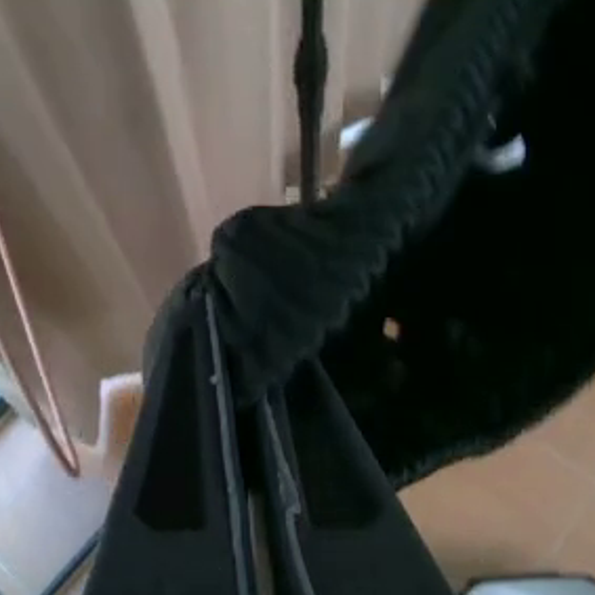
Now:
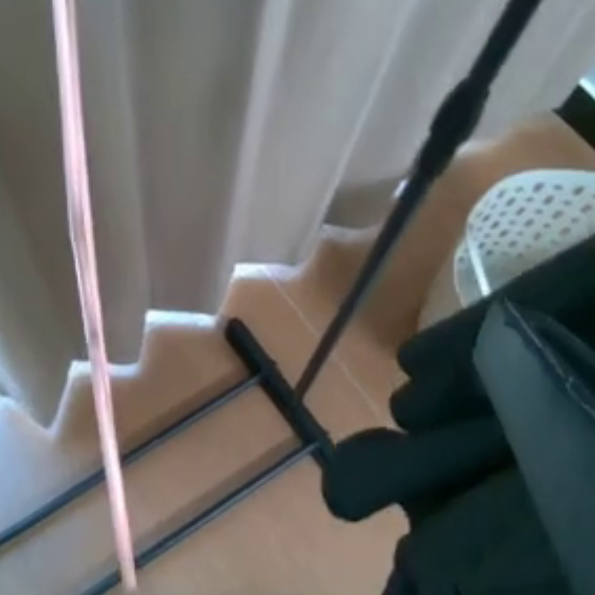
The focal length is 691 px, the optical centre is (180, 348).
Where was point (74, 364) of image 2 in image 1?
[102, 381]
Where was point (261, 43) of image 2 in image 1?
[148, 53]
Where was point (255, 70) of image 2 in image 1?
[153, 77]
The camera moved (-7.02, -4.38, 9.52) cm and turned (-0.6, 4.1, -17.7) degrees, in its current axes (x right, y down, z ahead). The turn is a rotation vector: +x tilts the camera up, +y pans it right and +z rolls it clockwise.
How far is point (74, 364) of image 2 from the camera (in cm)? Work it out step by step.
Match in image 1: (102, 381)
Lens distortion: small
Corrected for the turn = (102, 381) rotated by (0.6, -4.1, 17.7) degrees = (47, 341)
Parallax in x = 47 − 74 = -27 px
Pixels from centre = 47 − 180 = -133 px
Depth = (focal length × move right − pixels from centre × move ahead) ÷ parallax = (691 × (-7.02) − (-133) × 9.52) ÷ (-27) = (-4850.82 − (-1266.16)) ÷ (-27) = -3584.66 ÷ (-27) = 132.8 cm
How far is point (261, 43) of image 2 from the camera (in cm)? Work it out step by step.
Match in image 1: (148, 53)
Lens distortion: small
Corrected for the turn = (148, 53) rotated by (0.6, -4.1, 17.7) degrees = (192, 41)
Parallax in x = 192 − 261 = -69 px
Pixels from centre = 192 − 180 = 12 px
Depth = (focal length × move right − pixels from centre × move ahead) ÷ parallax = (691 × (-7.02) − 12 × 9.52) ÷ (-69) = (-4850.82 − 114.24) ÷ (-69) = -4965.06 ÷ (-69) = 72.0 cm
